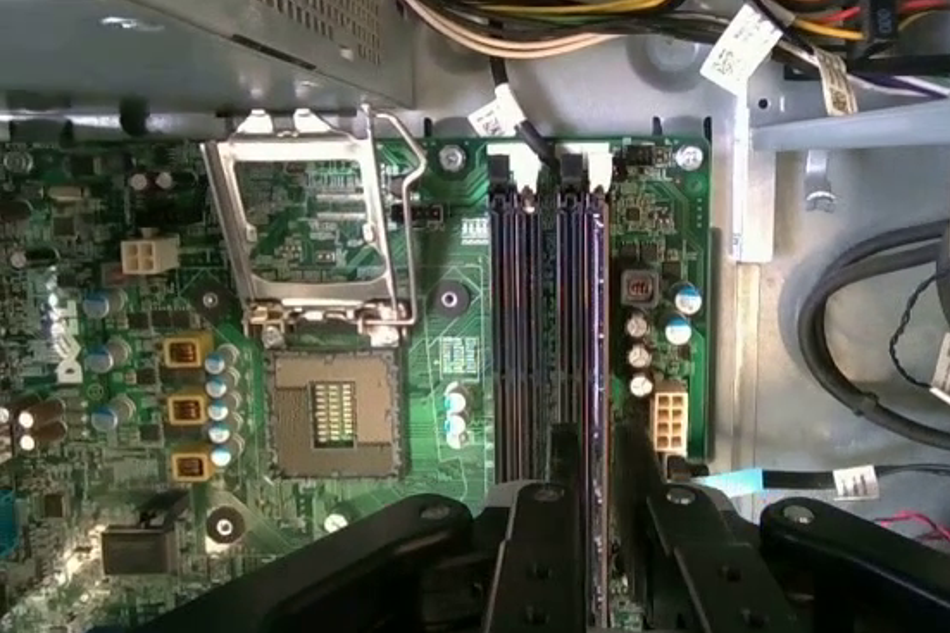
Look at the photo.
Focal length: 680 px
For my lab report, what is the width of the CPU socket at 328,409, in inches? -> 1.6 inches.
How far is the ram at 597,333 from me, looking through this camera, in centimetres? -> 19.4 centimetres.
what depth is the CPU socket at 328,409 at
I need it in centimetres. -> 21.4 centimetres.
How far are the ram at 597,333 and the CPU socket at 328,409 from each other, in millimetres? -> 90 millimetres.
